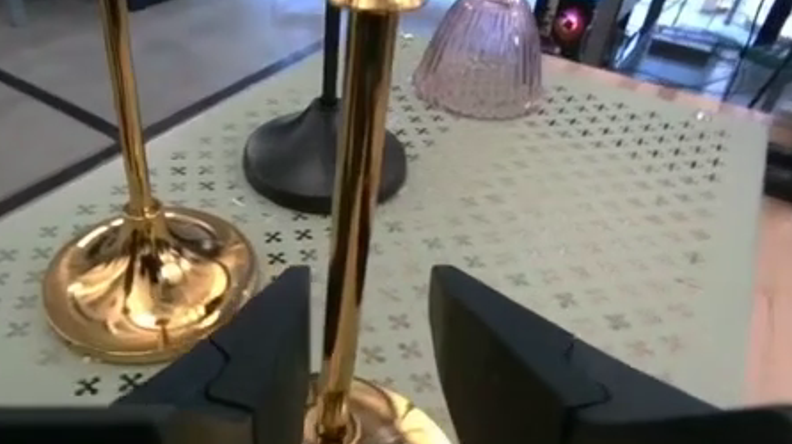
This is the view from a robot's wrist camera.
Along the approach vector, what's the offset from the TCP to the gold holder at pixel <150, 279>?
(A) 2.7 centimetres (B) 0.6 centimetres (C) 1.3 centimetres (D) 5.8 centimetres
D
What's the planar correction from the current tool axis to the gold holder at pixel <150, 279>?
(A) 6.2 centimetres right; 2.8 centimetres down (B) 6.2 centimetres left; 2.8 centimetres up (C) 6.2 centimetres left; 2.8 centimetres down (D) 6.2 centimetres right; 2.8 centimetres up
C
